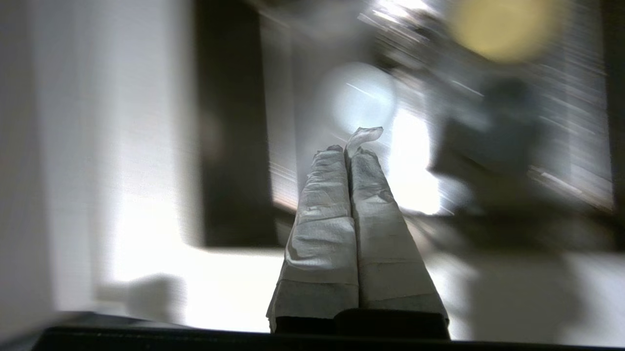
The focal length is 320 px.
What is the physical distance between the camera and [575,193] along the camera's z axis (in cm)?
43.1

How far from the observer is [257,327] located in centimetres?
35.3

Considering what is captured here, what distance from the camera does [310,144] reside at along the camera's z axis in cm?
54.1

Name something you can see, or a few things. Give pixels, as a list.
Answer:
- yellow blob [503, 25]
- blurred pale disc [362, 97]

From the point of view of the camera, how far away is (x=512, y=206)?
0.45 m
